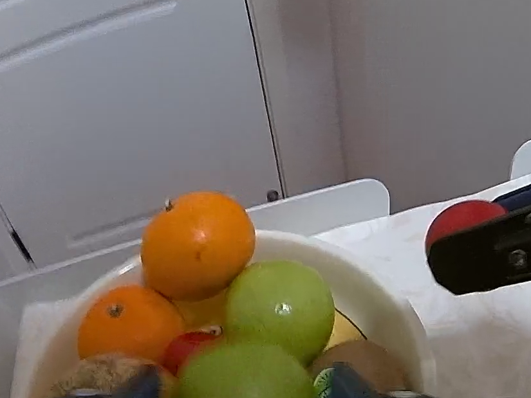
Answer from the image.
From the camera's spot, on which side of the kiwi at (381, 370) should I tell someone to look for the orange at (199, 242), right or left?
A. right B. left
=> B. left
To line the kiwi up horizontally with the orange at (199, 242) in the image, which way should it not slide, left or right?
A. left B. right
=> B. right
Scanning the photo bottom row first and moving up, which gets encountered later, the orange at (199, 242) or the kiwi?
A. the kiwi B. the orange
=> B. the orange
